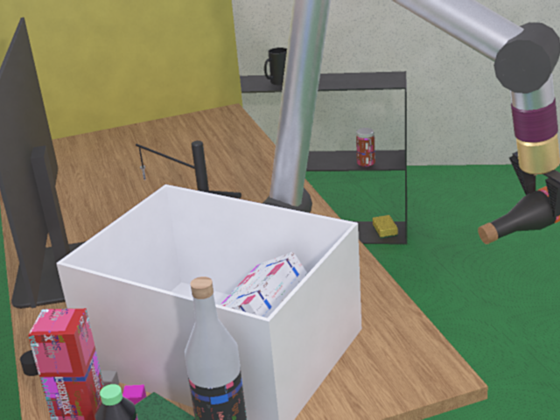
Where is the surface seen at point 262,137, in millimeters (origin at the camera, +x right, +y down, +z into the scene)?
(-47, -199, 2295)

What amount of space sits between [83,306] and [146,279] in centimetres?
21.2

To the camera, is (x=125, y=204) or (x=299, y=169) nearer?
(x=299, y=169)

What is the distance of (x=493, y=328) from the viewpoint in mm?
2627

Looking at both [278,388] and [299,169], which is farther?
[299,169]

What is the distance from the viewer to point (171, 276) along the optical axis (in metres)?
1.647

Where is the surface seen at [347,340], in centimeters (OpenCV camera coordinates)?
(11.8, 22.8, 145.5)

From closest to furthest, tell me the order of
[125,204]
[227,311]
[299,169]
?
[227,311] < [299,169] < [125,204]

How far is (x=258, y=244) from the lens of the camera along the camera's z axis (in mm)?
1527

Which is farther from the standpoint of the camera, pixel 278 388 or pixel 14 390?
pixel 14 390

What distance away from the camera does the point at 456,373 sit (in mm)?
1379

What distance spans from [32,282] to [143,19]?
1.107 metres

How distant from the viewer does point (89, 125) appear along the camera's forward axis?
7.929 feet

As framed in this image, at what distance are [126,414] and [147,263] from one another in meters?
0.409

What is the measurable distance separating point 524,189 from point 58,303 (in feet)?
3.001

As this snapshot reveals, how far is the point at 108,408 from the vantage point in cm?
120.4

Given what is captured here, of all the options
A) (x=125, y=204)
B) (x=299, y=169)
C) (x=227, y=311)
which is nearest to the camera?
(x=227, y=311)

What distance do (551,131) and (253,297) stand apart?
0.531 meters

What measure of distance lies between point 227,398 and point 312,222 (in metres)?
0.380

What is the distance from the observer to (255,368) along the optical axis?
123.5 cm

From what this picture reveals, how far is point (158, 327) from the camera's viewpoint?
4.279ft

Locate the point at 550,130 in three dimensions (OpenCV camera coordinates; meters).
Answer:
(0.404, -0.118, 1.242)

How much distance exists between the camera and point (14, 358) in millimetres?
2684
